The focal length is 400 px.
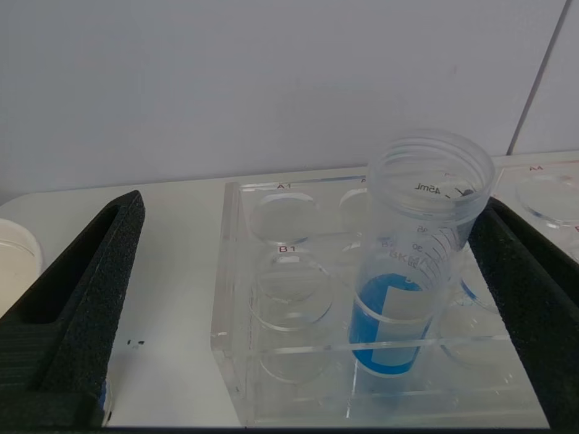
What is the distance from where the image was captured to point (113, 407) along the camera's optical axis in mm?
199

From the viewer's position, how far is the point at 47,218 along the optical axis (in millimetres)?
283

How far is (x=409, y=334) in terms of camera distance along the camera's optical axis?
13.7 centimetres

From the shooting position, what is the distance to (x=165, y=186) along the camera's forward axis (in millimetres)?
304

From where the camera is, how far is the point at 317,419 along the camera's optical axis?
18.7cm

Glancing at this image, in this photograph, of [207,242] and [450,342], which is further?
[207,242]

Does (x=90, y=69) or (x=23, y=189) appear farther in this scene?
(x=23, y=189)

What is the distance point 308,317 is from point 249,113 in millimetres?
149

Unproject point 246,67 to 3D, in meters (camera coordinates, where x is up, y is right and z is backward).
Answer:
(0.091, -0.026, -0.241)

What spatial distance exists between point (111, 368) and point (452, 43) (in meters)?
0.268

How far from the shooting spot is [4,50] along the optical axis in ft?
0.733

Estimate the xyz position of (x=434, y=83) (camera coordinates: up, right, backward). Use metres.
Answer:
(0.084, 0.091, -0.254)

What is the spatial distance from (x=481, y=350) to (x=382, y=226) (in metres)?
0.120

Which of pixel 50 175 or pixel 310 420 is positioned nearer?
pixel 310 420

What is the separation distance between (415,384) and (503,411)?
0.144 ft

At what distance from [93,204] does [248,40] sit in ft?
0.550

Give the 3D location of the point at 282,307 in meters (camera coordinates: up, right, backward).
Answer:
(-0.040, -0.003, -0.177)

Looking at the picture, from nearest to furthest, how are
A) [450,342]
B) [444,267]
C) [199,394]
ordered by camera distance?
[444,267], [450,342], [199,394]

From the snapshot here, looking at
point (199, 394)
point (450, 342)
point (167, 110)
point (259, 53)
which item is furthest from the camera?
point (167, 110)

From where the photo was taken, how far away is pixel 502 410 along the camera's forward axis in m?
0.188

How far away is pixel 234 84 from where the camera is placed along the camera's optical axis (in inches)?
9.78

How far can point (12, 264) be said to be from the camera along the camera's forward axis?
0.475ft

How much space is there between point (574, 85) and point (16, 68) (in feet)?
1.141
